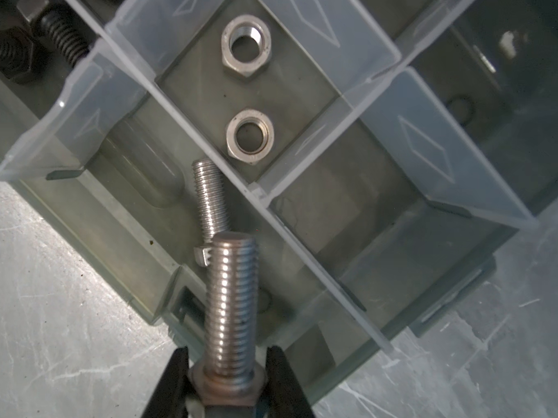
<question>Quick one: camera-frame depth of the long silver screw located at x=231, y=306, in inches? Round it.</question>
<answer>3 inches</answer>
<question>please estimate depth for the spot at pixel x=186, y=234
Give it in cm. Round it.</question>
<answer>15 centimeters</answer>
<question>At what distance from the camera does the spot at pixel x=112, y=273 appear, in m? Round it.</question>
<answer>0.10 meters</answer>
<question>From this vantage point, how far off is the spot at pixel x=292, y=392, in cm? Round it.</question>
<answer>7 centimeters</answer>
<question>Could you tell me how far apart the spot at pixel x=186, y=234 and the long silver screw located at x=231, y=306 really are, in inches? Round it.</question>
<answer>3 inches</answer>
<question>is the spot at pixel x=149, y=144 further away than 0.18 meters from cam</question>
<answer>Nope</answer>
